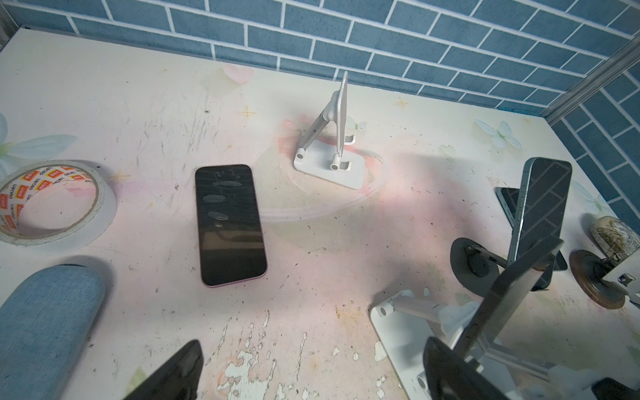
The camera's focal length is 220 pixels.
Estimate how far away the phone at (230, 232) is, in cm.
27.5
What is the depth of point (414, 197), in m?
0.37
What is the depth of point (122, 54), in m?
0.37
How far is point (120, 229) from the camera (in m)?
0.25
